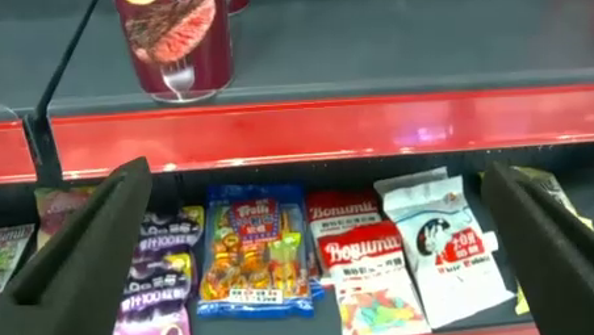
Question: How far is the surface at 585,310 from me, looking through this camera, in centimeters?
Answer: Roughly 8.3 centimeters from the viewpoint.

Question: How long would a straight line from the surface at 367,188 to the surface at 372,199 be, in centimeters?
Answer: About 3.2 centimeters, straight-line.

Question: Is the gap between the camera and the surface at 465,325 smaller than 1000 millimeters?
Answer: yep

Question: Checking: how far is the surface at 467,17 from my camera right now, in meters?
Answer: Roughly 0.364 meters.

